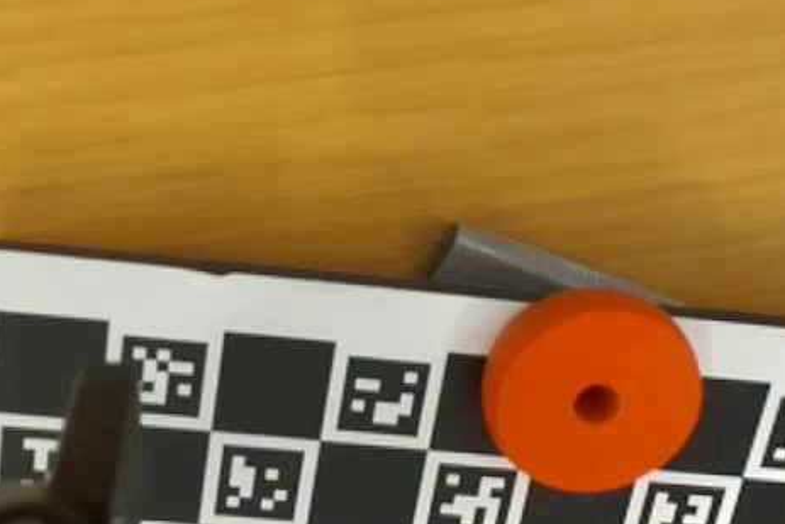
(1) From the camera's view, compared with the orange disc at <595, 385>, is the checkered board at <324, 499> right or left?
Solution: Left.
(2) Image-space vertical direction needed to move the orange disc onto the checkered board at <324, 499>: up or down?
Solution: Down.
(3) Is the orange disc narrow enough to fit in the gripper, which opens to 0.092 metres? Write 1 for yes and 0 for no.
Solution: 1
